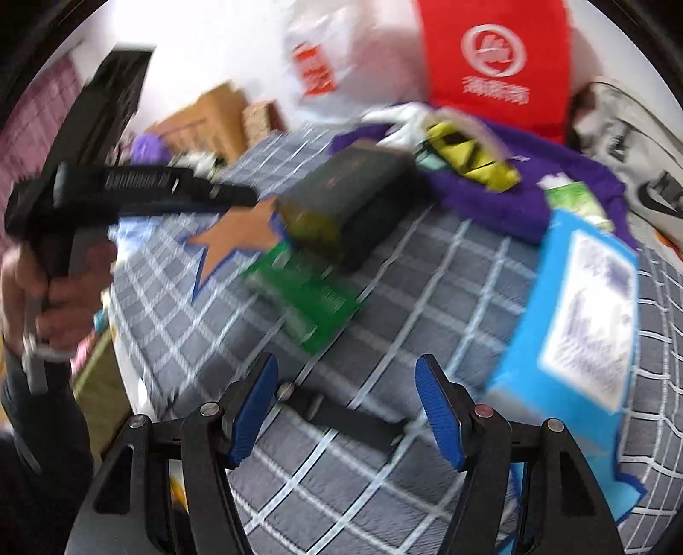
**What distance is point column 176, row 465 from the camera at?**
5.8 in.

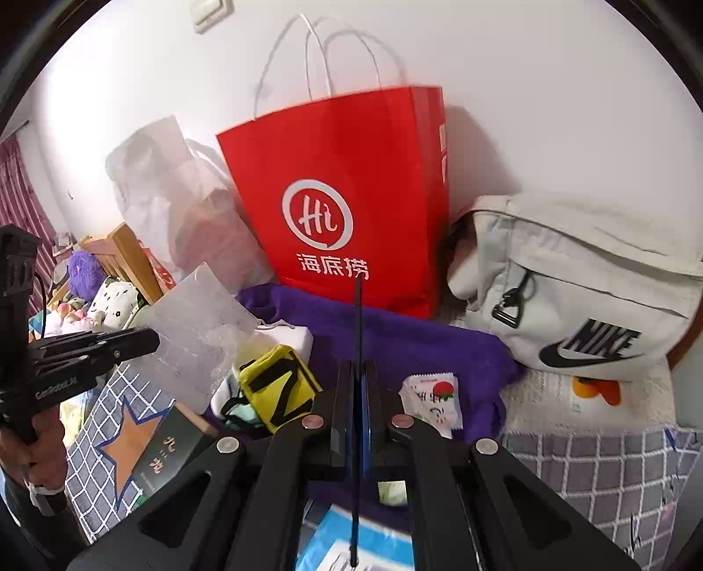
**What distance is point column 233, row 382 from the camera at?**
10.7 in.

